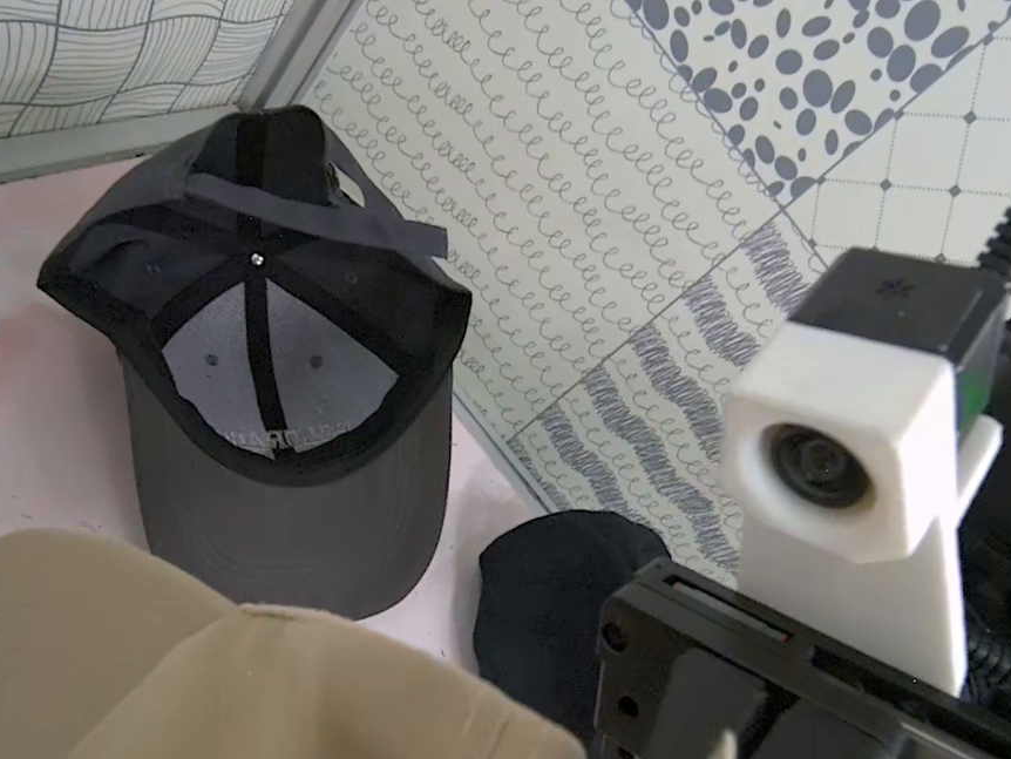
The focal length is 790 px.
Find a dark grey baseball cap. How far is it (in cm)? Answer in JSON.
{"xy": [279, 309], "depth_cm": 51.1}
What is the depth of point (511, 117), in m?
0.606
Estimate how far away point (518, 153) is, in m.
0.615
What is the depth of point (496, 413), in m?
0.722
